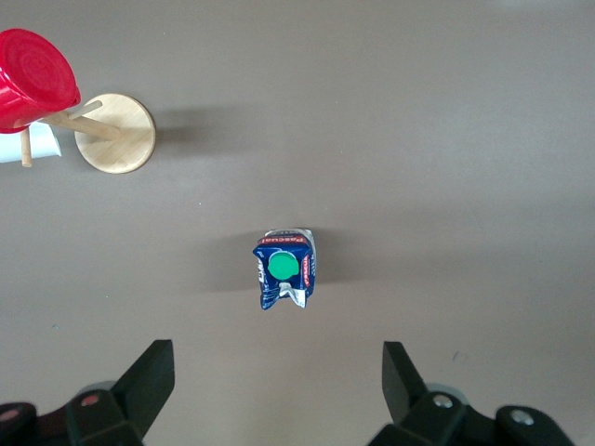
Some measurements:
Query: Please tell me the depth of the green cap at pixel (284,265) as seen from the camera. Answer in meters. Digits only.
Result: 0.411
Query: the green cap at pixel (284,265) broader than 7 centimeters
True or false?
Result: False.
